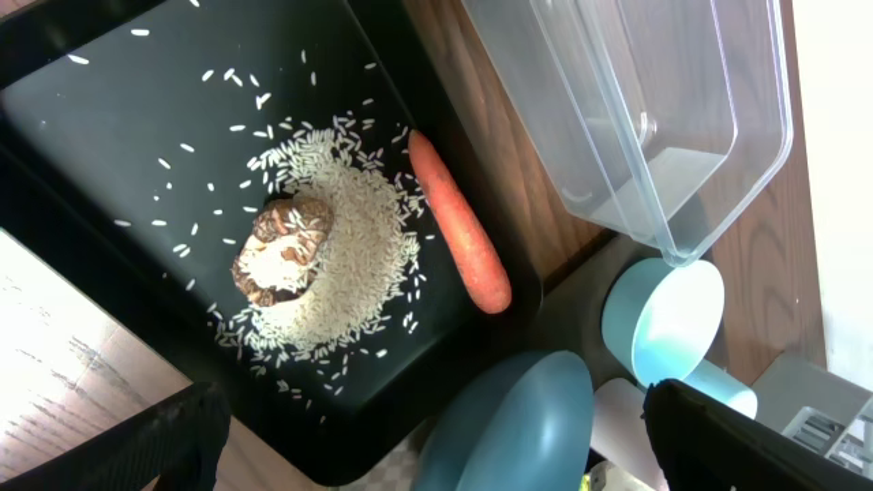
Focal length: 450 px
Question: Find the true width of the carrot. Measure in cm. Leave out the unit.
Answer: 2.2

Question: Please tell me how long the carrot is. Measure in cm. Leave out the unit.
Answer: 13.0

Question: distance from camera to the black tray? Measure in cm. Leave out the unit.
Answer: 19.8

